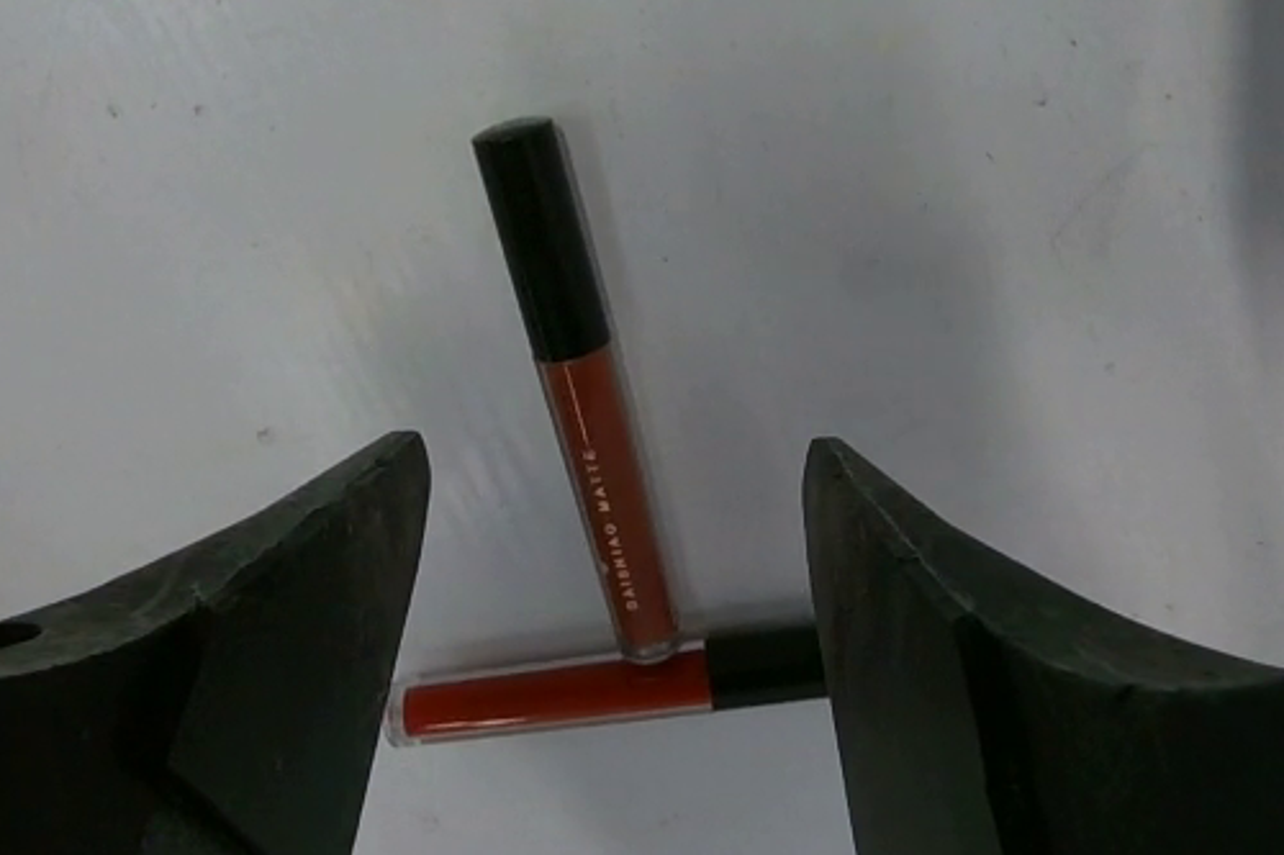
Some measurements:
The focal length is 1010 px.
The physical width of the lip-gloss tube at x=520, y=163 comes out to 13 millimeters.
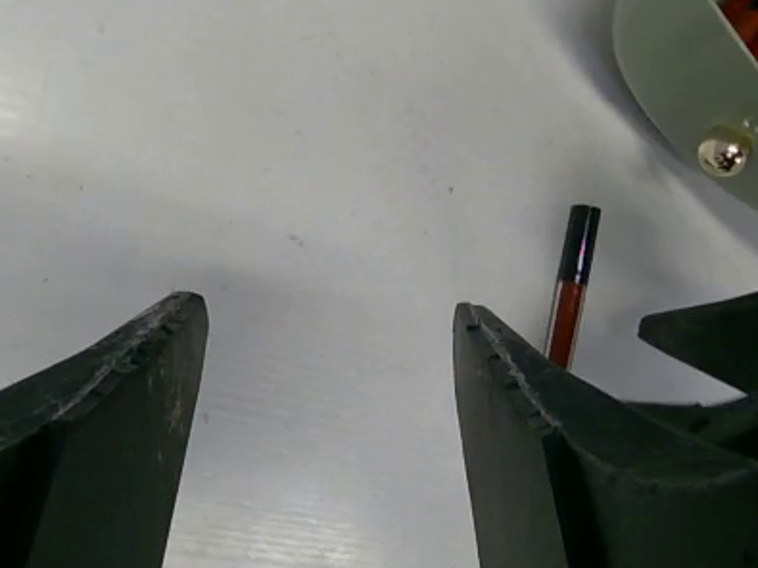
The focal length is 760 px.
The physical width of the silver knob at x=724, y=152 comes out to 22 millimeters.
